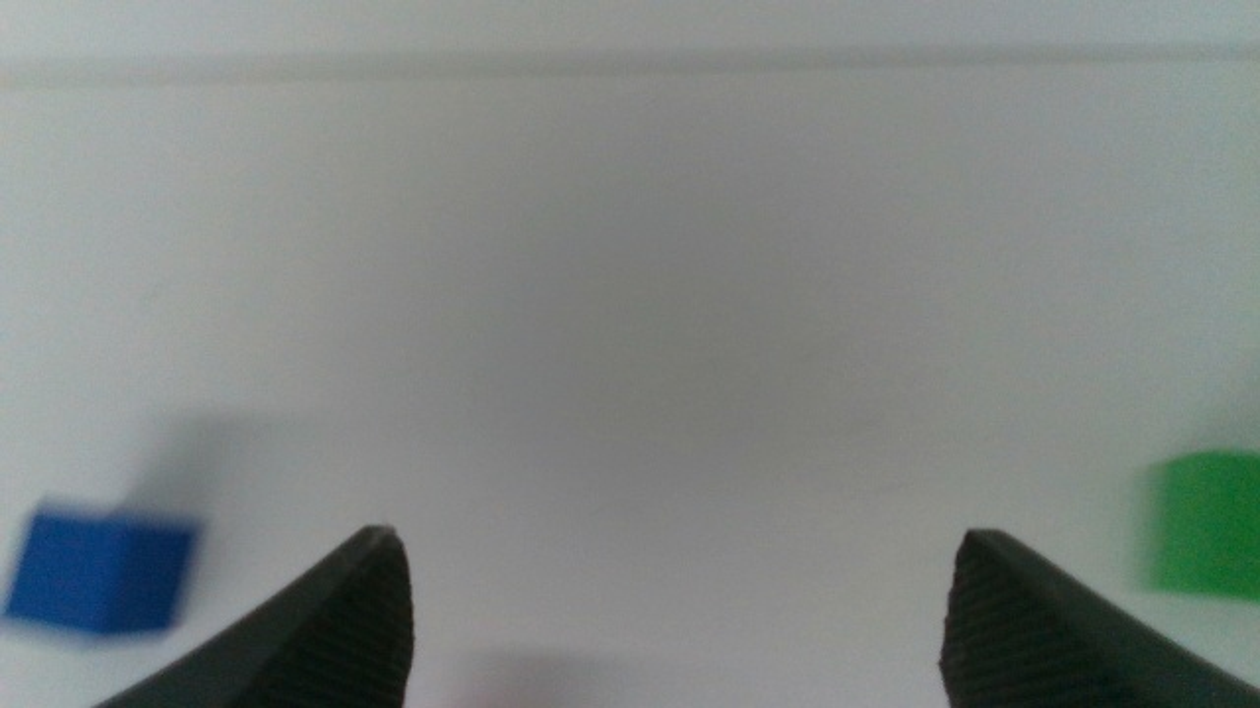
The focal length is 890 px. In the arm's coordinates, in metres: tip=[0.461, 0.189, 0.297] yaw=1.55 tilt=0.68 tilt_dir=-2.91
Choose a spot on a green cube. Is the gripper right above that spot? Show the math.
Green cube: pixel (1209, 480)
Spot straight below the gripper: (776, 621)
Error right in the image ≈ 0.167 m
Error up in the image ≈ 0.052 m
Image right, in the arm's axes = (cos(yaw), sin(yaw)) = (cos(1.55), sin(1.55)) = (0.021, 1.000)
Image up, in the arm's axes = (-sin(yaw), cos(yaw)) = (-1.000, 0.021)
Move = error right * image right + error up * image up = 0.167 * (0.021, 1.000) + 0.052 * (-1.000, 0.021) = (-0.048, 0.168) m
Goal = tip + move = (0.461, 0.189) + (-0.048, 0.168) = (0.413, 0.357) m
Distance to move = sqrt((-0.048)^2 + 0.168^2) = 0.175 m
Lined up (within 0.02 m)? 0.175 >= 0.02, so no
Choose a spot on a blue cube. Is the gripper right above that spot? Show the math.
Blue cube: pixel (103, 567)
Spot straight below the gripper: (776, 621)
Error right in the image ≈ -0.282 m
Error up in the image ≈ 0.020 m
Image right, in the arm's axes = (cos(yaw), sin(yaw)) = (cos(1.55), sin(1.55)) = (0.021, 1.000)
Image up, in the arm's axes = (-sin(yaw), cos(yaw)) = (-1.000, 0.021)
Move = error right * image right + error up * image up = -0.282 * (0.021, 1.000) + 0.020 * (-1.000, 0.021) = (-0.026, -0.282) m
Goal = tip + move = (0.461, 0.189) + (-0.026, -0.282) = (0.435, -0.093) m
Distance to move = sqrt((-0.026)^2 + (-0.282)^2) = 0.283 m
Lined up (within 0.02 m)? 0.283 >= 0.02, so no
